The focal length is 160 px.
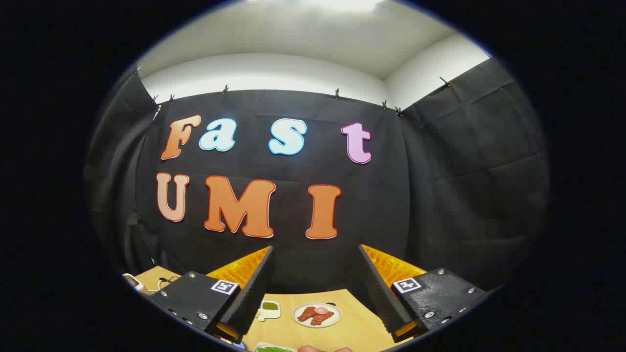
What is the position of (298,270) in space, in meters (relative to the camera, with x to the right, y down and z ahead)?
(-0.091, 0.481, 0.657)

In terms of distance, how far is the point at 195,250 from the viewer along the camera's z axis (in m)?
0.571

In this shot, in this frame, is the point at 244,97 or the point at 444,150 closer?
the point at 444,150

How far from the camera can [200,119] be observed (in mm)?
713

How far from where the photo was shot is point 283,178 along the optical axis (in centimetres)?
74.0

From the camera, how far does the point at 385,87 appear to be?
1592 millimetres

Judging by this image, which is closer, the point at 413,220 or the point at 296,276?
the point at 296,276

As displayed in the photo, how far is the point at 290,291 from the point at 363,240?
0.486 m

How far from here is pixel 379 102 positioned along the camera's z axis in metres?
1.456

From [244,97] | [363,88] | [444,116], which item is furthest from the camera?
[363,88]

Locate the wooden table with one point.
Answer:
[357, 330]

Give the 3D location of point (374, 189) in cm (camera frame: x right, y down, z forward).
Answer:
(31.4, 4.7, 83.3)

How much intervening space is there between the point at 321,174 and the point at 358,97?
119.8 centimetres

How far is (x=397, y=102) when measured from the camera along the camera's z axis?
144.2 cm

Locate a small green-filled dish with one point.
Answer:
(268, 306)

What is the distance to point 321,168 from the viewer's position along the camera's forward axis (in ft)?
2.592

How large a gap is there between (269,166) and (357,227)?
0.558 metres

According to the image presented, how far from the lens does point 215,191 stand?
25.75 inches

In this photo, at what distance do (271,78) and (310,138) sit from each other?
3.376 ft
